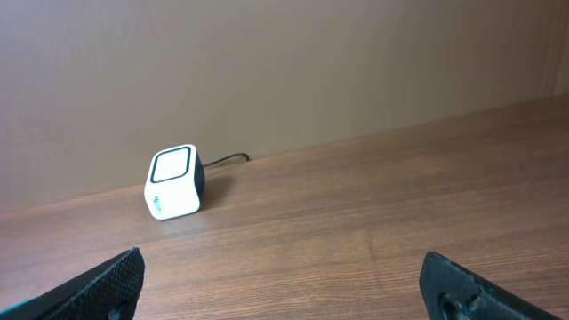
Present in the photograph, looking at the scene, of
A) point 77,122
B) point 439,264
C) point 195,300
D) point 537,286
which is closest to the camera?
point 439,264

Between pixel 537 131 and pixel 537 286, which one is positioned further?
pixel 537 131

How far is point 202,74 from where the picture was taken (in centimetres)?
56.1

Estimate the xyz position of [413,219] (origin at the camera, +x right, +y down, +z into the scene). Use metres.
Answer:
(0.166, 0.076, 0.362)

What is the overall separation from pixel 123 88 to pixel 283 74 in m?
0.323

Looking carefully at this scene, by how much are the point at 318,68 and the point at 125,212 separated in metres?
0.472

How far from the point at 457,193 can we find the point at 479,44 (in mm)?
325

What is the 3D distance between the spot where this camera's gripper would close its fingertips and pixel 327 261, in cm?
26.0

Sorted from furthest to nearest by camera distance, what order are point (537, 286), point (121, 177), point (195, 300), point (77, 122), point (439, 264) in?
point (121, 177), point (77, 122), point (195, 300), point (537, 286), point (439, 264)

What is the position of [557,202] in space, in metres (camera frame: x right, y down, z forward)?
(0.320, 0.050, 0.331)

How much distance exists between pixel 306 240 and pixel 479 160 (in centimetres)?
29.9

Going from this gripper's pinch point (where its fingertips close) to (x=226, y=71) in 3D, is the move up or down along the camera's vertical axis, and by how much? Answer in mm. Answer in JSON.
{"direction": "up", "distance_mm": 204}

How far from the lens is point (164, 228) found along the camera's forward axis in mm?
478

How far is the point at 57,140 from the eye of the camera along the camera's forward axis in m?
0.627

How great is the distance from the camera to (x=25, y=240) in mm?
562

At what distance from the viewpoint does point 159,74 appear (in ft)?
1.845

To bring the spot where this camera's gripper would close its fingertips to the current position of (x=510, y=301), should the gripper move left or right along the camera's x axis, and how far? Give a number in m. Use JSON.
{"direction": "right", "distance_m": 0.050}

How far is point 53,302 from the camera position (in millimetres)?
60

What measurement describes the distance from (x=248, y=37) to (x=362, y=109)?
0.866 feet

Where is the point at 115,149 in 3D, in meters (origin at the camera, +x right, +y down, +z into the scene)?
(-0.370, -0.020, 0.637)

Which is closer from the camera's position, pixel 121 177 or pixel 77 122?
pixel 77 122

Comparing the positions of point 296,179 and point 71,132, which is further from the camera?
point 71,132

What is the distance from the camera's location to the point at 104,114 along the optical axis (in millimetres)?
600

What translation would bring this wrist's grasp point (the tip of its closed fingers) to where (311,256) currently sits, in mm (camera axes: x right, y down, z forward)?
(36, 83, 253)

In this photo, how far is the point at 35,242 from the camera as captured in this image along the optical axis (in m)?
0.545

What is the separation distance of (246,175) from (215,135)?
4.59 inches

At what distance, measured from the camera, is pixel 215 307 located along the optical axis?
31.4 centimetres
